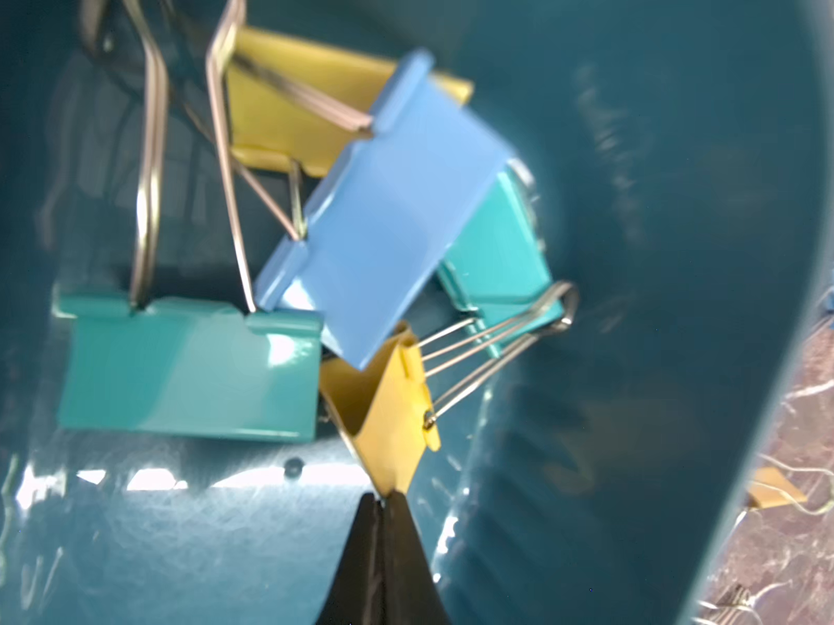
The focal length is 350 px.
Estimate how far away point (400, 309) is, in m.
0.079
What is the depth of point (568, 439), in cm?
10.5
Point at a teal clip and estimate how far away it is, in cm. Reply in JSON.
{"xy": [191, 367], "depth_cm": 7.5}
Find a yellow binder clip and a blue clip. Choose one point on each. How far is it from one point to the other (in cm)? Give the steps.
Yellow binder clip: pixel (385, 444), depth ≈ 9.1 cm
Blue clip: pixel (392, 204), depth ≈ 7.3 cm
Offset across the image ≈ 5.3 cm
Depth offset = 9.1 - 7.3 = 1.8 cm
Distance = √(offset across the image² + depth offset²) = √(5.3² + 1.8²) = 5.6 cm
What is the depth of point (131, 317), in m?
0.072
